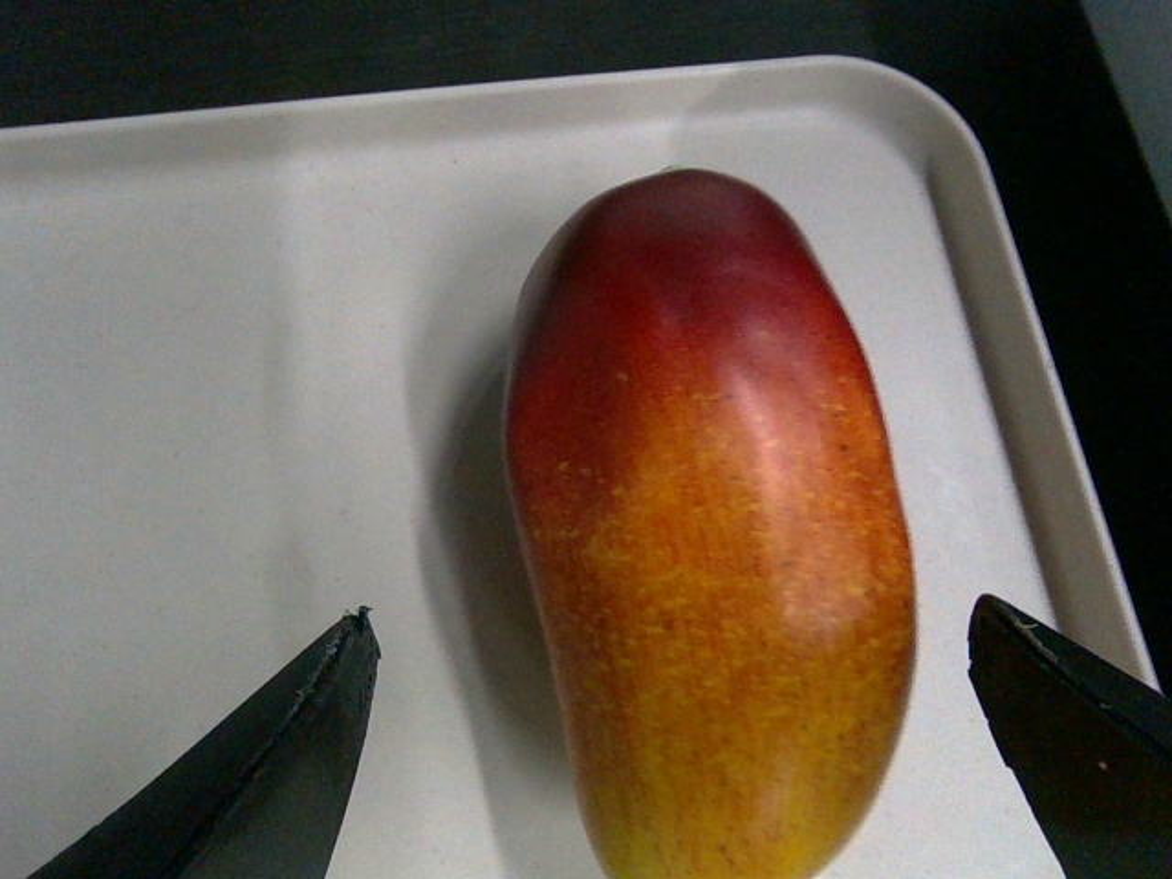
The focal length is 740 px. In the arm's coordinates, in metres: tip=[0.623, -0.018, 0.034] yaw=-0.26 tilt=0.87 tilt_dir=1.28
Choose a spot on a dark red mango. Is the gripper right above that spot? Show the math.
Dark red mango: at (715, 531)
Spot straight below the gripper: (669, 623)
Offset right in the picture ≈ 0.004 m
Offset up in the picture ≈ 0.010 m
Picture right, in the arm's axes = (cos(yaw), sin(yaw)) = (cos(-0.26), sin(-0.26)) = (0.966, -0.257)
Picture up, in the arm's axes = (-sin(yaw), cos(yaw)) = (0.257, 0.966)
Move = offset right × picture right + offset up × picture up = 0.004 × (0.966, -0.257) + 0.010 × (0.257, 0.966) = (0.006, 0.009) m
Goal = tip + move = (0.623, -0.018) + (0.006, 0.009) = (0.629, -0.009) m
Distance to move = √(0.006² + 0.009²) = 0.011 m
Lined up (within 0.02 m)? 0.011 < 0.02, so yes
